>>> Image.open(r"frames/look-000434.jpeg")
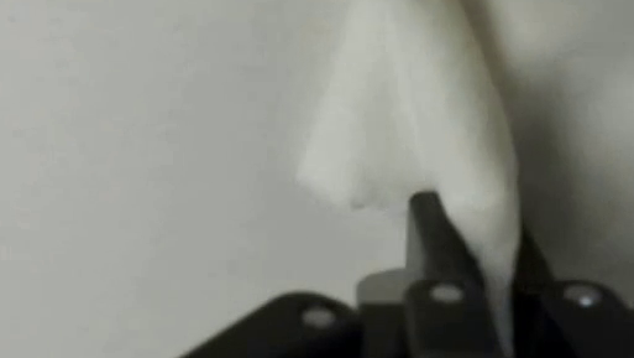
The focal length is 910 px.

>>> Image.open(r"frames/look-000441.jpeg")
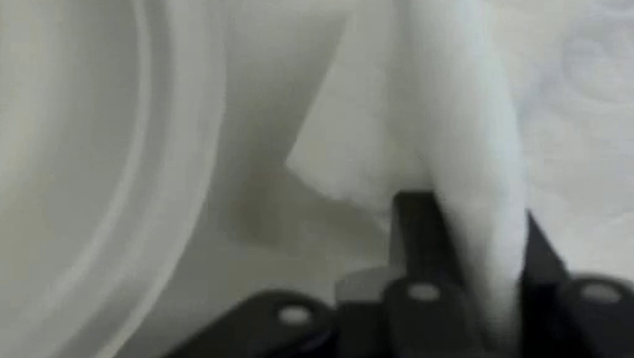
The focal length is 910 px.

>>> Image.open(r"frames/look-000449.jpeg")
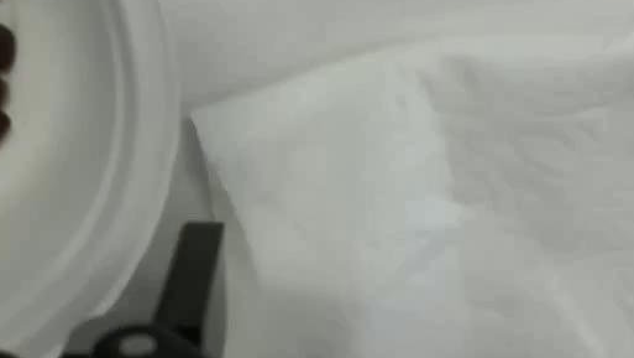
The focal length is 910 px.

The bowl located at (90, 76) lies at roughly 21 cm from the camera.
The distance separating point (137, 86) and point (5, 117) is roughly 7 cm.
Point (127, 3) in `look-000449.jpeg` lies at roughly 17 cm from the camera.
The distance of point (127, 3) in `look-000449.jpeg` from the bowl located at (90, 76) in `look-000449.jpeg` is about 5 cm.
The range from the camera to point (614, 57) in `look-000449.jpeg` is 24 cm.
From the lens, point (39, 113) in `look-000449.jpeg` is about 23 cm away.
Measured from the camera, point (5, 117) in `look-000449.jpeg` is 23 cm away.
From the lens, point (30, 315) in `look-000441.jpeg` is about 17 cm away.
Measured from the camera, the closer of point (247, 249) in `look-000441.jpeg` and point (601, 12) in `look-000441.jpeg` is point (601, 12) in `look-000441.jpeg`.
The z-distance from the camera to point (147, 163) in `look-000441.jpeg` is 16 cm.
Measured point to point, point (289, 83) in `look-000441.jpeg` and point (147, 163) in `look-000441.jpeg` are 6 cm apart.
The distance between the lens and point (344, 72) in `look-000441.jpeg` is 18 cm.
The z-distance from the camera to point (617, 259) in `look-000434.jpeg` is 18 cm.
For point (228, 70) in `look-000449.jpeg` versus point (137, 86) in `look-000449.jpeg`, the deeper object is point (228, 70) in `look-000449.jpeg`.
